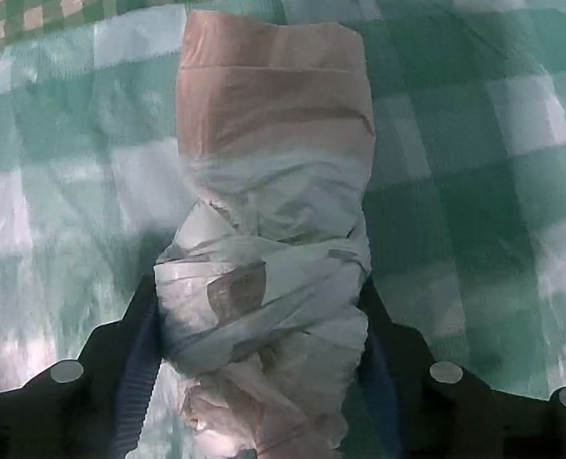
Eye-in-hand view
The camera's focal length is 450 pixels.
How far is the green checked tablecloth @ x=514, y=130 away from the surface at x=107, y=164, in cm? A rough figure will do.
15
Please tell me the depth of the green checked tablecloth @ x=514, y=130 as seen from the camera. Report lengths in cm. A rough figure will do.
15
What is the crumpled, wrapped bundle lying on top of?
The wrapped bundle is lying on a checked cloth.
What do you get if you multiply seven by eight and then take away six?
Seven times eight is 56, and taking away six leaves 50.
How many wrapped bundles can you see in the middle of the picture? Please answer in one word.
One
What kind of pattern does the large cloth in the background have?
It has a pattern of green and white checks.
